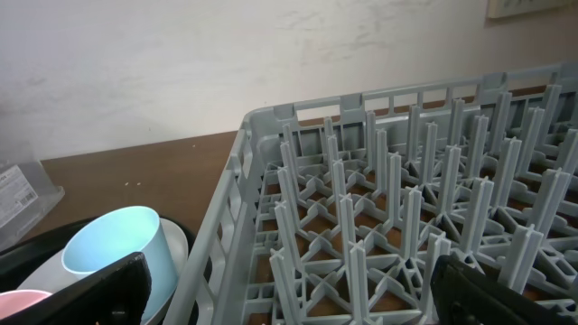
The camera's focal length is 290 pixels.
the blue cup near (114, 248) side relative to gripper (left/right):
left
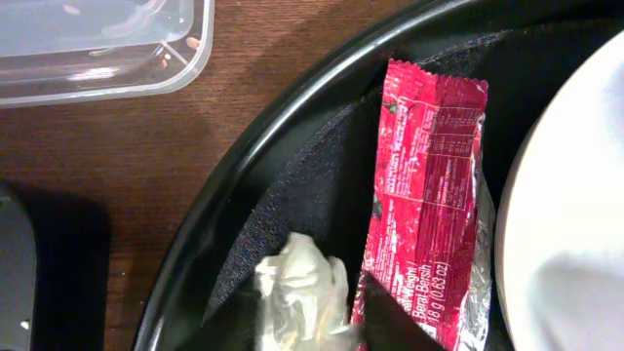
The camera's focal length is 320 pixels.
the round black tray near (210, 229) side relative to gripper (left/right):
left
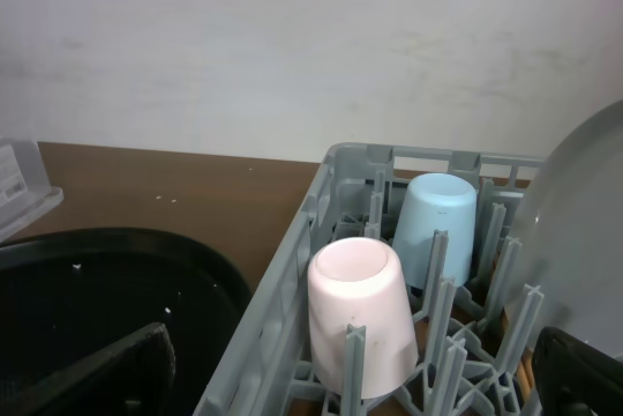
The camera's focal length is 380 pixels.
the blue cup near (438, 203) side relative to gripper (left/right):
right
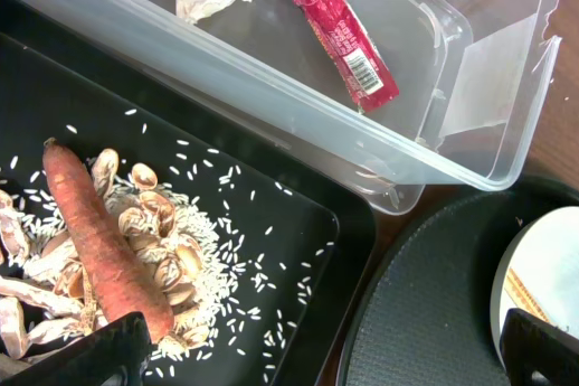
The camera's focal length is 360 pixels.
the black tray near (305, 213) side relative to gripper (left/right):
left
